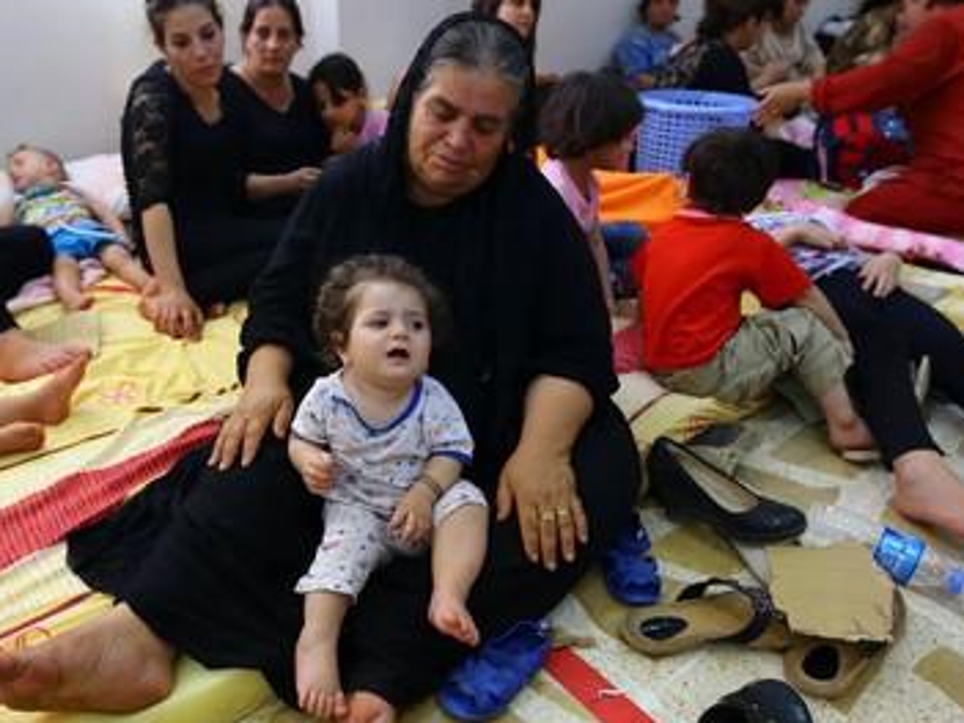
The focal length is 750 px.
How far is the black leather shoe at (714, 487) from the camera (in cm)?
137.6
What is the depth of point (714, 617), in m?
1.135
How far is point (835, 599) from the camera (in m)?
1.159
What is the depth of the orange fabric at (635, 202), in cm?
265.8
